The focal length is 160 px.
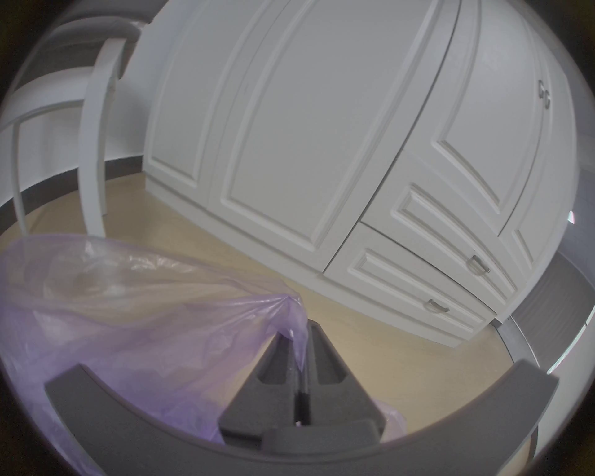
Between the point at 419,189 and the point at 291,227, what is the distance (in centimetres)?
31.8

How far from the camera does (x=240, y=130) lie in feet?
1.106

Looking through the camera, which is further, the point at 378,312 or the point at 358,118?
the point at 378,312

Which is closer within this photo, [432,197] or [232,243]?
[432,197]

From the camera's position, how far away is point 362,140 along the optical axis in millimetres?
289

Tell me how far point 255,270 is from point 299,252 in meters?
0.147

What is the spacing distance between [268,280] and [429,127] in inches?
21.72

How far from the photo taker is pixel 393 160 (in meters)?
0.290

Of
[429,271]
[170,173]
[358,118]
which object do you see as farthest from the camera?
[170,173]

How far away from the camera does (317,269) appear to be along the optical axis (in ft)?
1.466

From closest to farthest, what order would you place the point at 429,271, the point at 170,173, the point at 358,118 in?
the point at 358,118
the point at 429,271
the point at 170,173

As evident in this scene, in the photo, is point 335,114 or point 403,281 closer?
point 335,114

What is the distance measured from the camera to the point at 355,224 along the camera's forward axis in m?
0.371

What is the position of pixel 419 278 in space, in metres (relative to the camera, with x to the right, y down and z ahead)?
(0.342, 0.113, 0.375)

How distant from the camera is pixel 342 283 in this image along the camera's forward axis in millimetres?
445

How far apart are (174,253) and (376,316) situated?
65.8cm

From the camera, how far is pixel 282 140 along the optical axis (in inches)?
12.91

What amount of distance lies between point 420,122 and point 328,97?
7.93 inches

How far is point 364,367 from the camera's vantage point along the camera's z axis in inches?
12.76

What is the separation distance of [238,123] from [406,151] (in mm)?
389

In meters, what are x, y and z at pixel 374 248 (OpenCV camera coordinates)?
(0.191, 0.025, 0.377)

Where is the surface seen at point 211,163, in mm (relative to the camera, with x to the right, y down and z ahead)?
(-239, -208, 391)

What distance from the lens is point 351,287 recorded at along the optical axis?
444 millimetres
